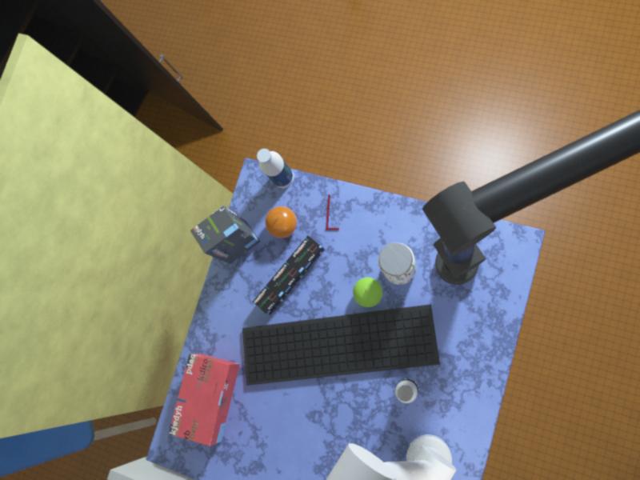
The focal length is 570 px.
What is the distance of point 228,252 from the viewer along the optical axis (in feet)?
4.258

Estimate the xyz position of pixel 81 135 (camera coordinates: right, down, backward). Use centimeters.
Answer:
(-51.6, -22.6, -123.6)

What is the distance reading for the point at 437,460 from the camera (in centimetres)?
99.2

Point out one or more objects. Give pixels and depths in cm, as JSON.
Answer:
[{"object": "box", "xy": [204, 399], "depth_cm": 125.0}, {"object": "bottle", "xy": [406, 390], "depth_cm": 110.3}]

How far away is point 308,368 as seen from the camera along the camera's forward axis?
127.0 centimetres

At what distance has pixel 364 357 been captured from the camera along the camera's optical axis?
49.35 inches

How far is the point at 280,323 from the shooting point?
130.5cm

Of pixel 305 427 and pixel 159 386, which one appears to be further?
pixel 159 386

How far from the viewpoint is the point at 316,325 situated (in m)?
1.285

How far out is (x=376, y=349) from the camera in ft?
4.106

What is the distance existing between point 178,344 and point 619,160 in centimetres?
156.3

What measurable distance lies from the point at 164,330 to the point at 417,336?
93.5cm

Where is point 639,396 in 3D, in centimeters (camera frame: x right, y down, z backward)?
(110.3, 54.0, -197.2)

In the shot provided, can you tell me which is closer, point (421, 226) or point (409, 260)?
point (409, 260)

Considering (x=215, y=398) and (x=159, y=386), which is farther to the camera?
(x=159, y=386)

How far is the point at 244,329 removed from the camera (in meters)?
1.319

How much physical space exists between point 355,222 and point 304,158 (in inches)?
43.42

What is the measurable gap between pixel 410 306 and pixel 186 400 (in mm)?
536
